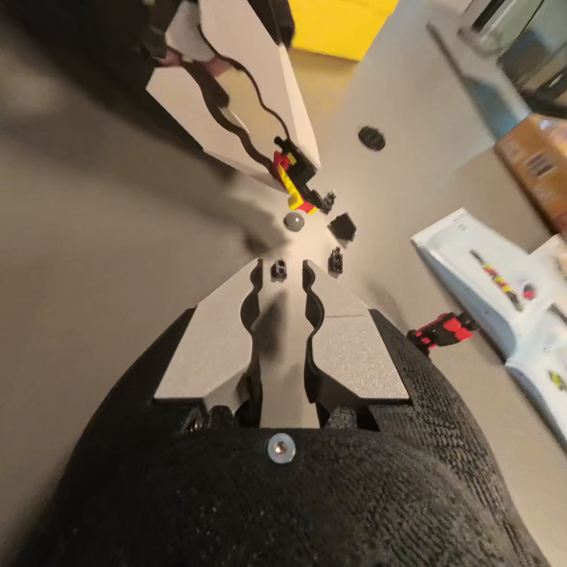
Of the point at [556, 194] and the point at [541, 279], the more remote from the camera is the point at [556, 194].
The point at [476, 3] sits 224 cm from the camera.
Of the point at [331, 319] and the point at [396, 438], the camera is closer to the point at [396, 438].
